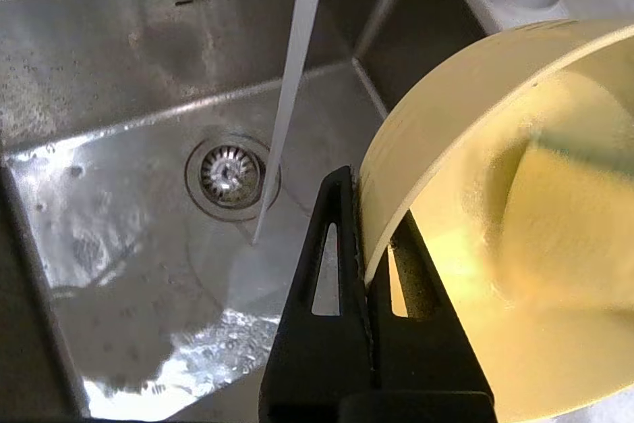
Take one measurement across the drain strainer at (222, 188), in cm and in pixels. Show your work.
Physical size ~ 11.1 cm
Endpoints: (219, 219), (229, 134)
Size in the image = sqrt((229 - 219)**2 + (219 - 134)**2) = 86 px
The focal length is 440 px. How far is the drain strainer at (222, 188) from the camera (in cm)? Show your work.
Distance from the camera = focal length * physical size / size in the image = 440 * 11.1 / 86 = 56.8 cm
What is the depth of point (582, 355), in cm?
14.9
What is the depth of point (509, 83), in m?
0.087
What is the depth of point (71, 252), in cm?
47.7
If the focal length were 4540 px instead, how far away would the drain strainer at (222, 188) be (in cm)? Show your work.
Distance from the camera = focal length * physical size / size in the image = 4540 * 11.1 / 86 = 586.0 cm
